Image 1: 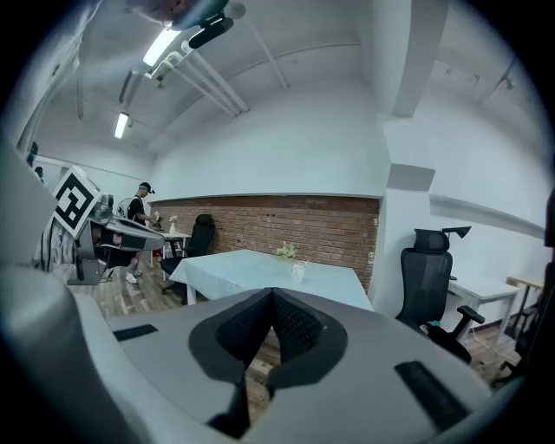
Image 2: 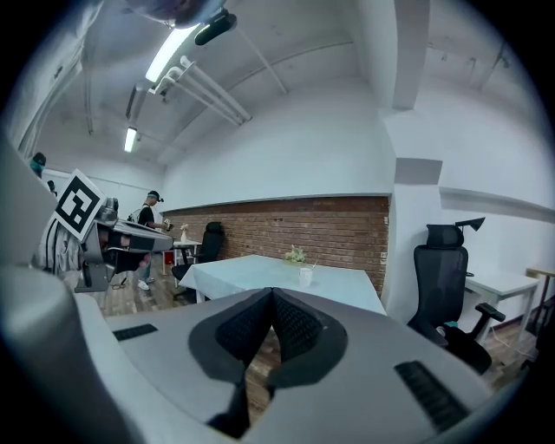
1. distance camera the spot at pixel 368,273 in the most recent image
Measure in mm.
About 972 millimetres.
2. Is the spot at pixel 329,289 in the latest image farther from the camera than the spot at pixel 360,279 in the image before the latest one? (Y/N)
N.
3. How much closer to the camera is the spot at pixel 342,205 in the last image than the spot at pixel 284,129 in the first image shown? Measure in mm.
178 millimetres.
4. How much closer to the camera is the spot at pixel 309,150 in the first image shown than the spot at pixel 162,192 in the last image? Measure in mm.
2242 millimetres.
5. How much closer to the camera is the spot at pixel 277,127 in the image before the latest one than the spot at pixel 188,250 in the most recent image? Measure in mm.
734 millimetres.
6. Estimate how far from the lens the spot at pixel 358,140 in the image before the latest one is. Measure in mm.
About 998 millimetres.
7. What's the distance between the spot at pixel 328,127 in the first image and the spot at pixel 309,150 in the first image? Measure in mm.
About 333 millimetres.
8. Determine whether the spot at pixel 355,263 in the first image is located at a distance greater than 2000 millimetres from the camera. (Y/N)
N.
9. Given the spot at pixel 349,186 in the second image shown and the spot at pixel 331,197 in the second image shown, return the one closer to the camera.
The spot at pixel 349,186 in the second image shown.
